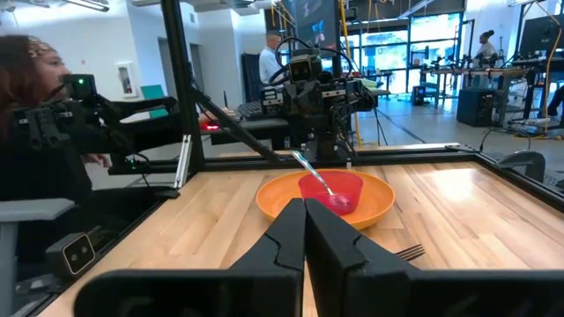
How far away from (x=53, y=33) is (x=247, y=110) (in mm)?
5249

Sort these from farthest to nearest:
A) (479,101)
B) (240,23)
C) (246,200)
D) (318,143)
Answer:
(240,23) → (479,101) → (318,143) → (246,200)

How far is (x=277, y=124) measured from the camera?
1.080 meters

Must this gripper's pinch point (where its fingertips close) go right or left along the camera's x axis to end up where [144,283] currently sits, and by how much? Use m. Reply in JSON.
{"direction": "left", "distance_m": 0.028}

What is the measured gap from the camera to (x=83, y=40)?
15.348 feet

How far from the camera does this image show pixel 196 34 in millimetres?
5611

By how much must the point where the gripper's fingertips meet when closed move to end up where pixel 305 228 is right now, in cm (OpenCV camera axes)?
(-0.3, 0.1, -2.6)

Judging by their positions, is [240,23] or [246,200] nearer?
[246,200]

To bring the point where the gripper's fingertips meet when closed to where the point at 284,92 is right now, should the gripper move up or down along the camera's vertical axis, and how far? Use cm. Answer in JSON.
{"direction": "up", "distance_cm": 16.0}

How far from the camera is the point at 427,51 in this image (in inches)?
203.06

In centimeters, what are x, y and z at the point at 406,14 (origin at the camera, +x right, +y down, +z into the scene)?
(226.0, -261.7, 505.6)

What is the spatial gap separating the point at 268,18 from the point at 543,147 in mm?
4881

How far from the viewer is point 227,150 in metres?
1.061

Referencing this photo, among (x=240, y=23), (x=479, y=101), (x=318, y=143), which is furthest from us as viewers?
(x=240, y=23)

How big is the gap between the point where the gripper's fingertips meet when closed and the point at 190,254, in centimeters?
37.2

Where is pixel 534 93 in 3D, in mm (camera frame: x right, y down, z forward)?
(3421, -911, 3809)

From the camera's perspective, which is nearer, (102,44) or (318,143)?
(318,143)

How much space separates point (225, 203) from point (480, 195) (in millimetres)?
493

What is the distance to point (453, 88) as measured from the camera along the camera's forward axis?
528.2cm

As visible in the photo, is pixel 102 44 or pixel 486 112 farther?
pixel 102 44

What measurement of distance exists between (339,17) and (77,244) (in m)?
1.029

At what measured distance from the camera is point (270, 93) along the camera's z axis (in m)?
0.621

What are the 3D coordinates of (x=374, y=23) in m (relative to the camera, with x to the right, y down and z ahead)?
(1.686, -2.470, 5.086)

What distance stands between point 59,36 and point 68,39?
142 millimetres

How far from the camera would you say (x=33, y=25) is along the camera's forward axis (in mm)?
4612

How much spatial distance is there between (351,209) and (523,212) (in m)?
0.277

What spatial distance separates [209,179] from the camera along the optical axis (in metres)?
0.738
